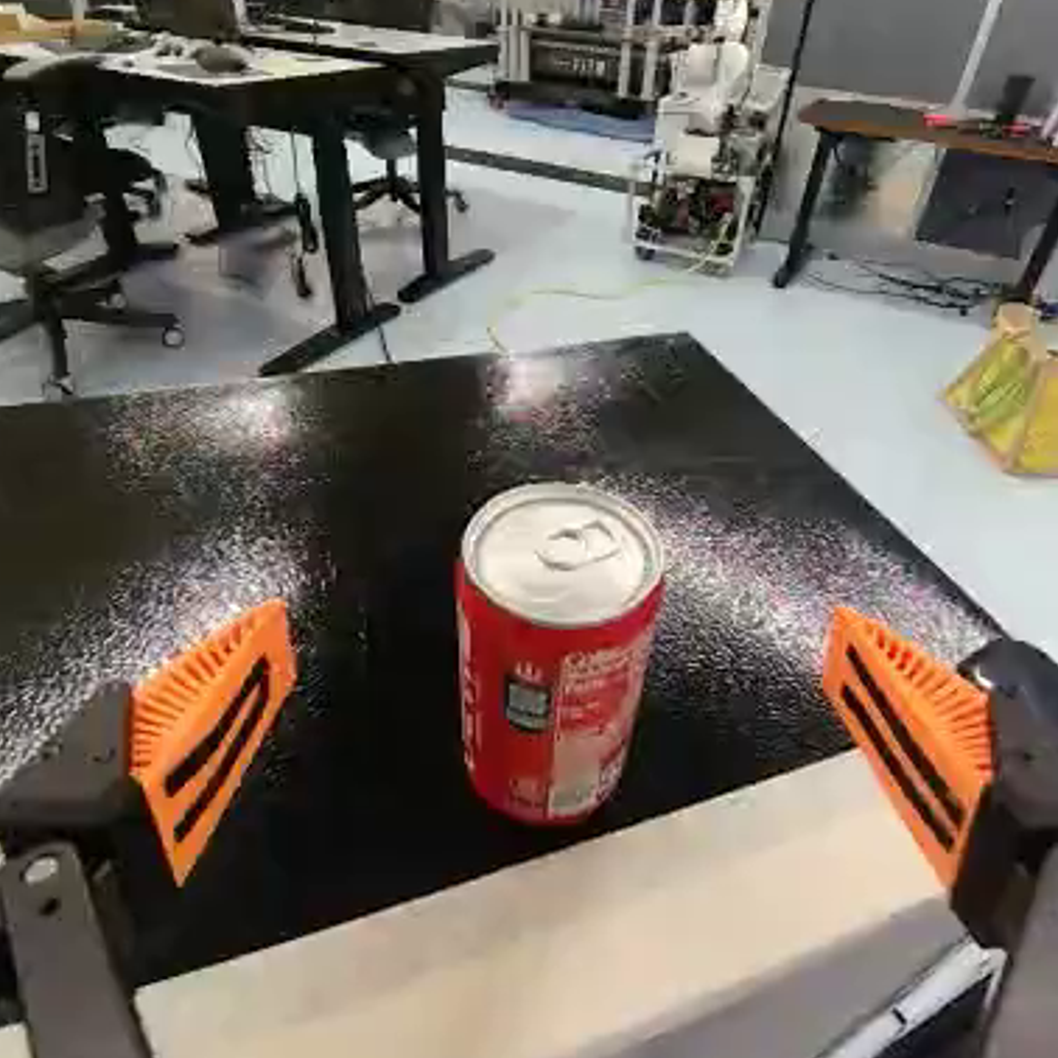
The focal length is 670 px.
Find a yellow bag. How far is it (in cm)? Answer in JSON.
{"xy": [1025, 396], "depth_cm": 180.9}
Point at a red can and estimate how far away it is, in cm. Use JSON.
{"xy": [561, 561], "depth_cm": 17.7}
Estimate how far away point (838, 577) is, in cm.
32.6
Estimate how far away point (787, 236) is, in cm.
312.9
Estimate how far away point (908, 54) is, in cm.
271.9
